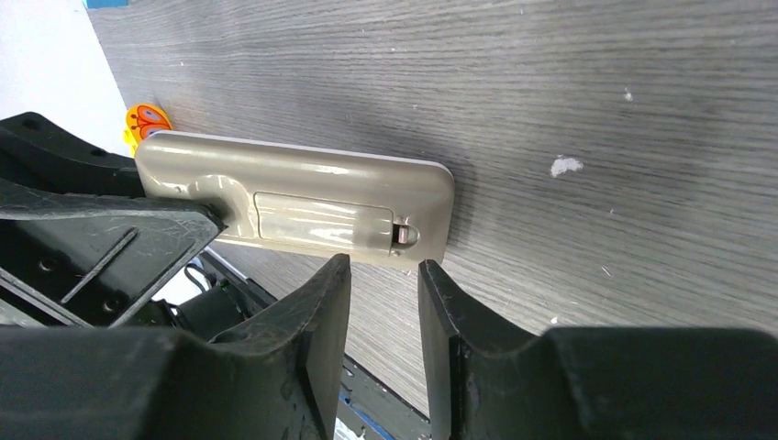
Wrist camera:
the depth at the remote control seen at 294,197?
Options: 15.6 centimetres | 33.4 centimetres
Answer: 15.6 centimetres
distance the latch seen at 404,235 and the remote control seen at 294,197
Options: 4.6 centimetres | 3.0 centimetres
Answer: 4.6 centimetres
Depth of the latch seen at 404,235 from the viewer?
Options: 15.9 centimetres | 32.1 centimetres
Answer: 15.9 centimetres
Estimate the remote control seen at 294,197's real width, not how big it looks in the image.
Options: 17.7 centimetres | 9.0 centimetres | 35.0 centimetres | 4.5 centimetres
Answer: 4.5 centimetres
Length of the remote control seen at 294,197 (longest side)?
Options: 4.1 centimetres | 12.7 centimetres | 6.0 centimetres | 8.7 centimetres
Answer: 12.7 centimetres
